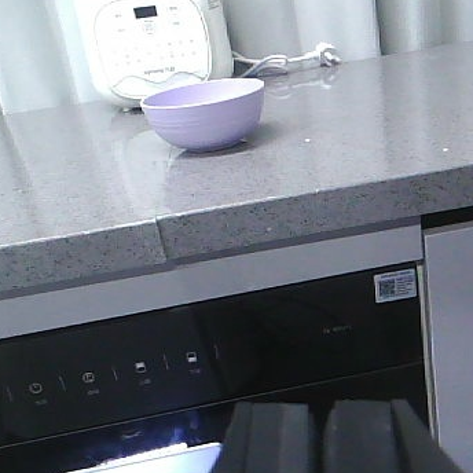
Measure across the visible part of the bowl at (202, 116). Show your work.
Physical size ≈ 11.8 cm
Endpoints: (151, 125), (262, 107)
Size in the image = √((262 - 151)² + (125 - 107)²) = 112 px
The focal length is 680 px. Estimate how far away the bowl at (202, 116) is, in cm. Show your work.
Depth = focal length · physical size / size in the image = 680 · 11.8 / 112 = 71.6 cm
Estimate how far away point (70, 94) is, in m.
1.144
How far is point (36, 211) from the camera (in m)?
0.629
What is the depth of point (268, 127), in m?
0.803
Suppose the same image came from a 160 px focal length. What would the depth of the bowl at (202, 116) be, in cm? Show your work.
Depth = focal length · physical size / size in the image = 160 · 11.8 / 112 = 16.9 cm
